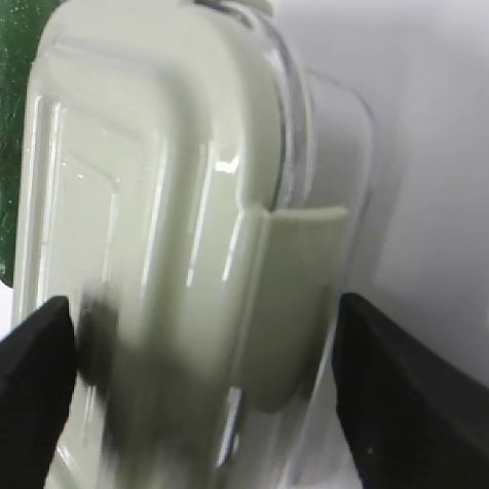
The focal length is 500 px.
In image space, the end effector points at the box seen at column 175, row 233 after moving up.
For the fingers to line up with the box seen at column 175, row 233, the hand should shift 0.5 centimetres to the left.
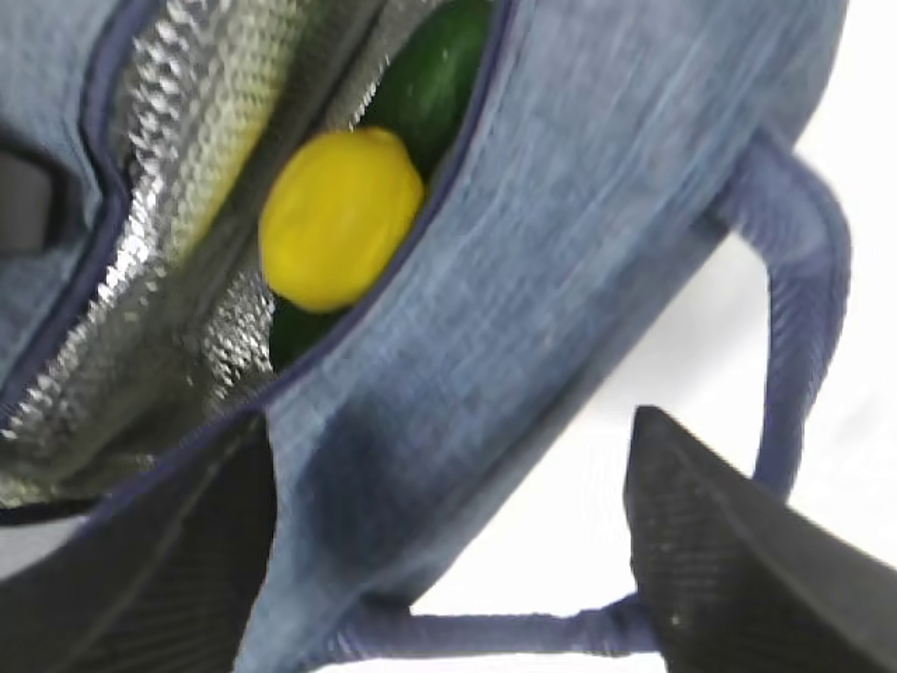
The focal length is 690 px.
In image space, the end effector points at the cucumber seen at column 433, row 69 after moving up.
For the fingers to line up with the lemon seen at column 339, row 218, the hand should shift 3.0 centimetres to the left.
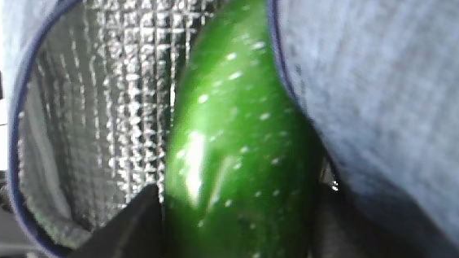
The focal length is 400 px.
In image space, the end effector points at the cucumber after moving up.
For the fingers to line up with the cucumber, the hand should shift 0.1 centimetres to the right.
